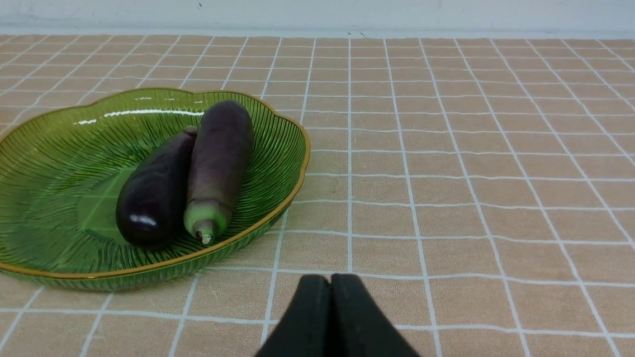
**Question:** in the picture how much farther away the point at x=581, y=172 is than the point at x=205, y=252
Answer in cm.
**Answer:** about 13.6cm

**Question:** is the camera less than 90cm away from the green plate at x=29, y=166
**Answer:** yes

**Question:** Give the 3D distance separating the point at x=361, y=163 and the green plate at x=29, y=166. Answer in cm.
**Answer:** about 27.5cm

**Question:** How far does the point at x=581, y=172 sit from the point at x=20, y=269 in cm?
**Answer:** about 42.2cm

